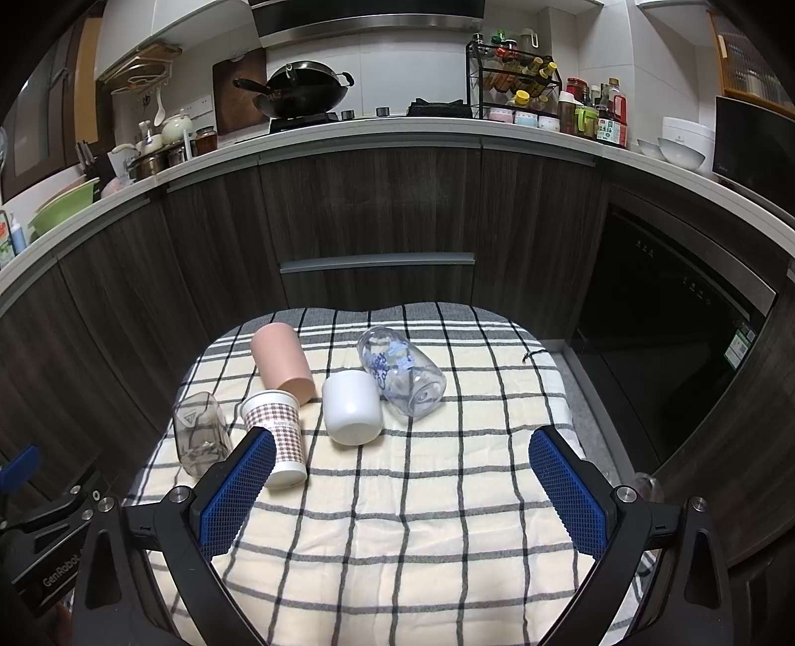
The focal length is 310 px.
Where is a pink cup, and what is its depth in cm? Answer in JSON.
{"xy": [277, 351], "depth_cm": 37.7}
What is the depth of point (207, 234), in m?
0.78
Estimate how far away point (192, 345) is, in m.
0.92
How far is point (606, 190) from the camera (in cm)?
68.3
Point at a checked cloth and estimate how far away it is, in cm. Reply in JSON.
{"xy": [429, 532], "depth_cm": 25.4}
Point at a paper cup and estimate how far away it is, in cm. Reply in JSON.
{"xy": [272, 409], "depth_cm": 30.2}
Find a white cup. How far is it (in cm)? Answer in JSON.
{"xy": [352, 398], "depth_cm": 31.9}
